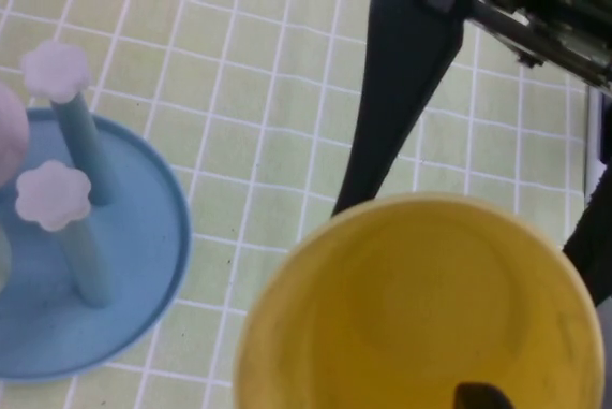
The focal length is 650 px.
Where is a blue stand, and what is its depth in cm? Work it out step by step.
Pixel: (78, 129)
Edge pixels: (70, 156), (100, 145)
Apparent size = √((100 - 70)² + (156 - 145)²) = 32 px
True size ≈ 2.0 cm
Depth = focal length · true size / apparent size = 650 · 2.0 / 32 = 40.6 cm
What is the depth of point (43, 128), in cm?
47.2
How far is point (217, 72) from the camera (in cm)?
51.5
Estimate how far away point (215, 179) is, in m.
0.479
